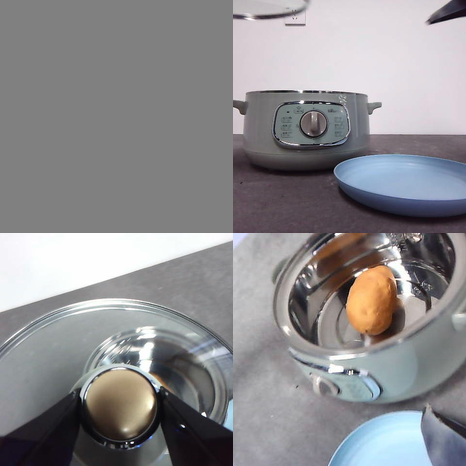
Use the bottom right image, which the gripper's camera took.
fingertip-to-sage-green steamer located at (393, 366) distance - 181 mm.
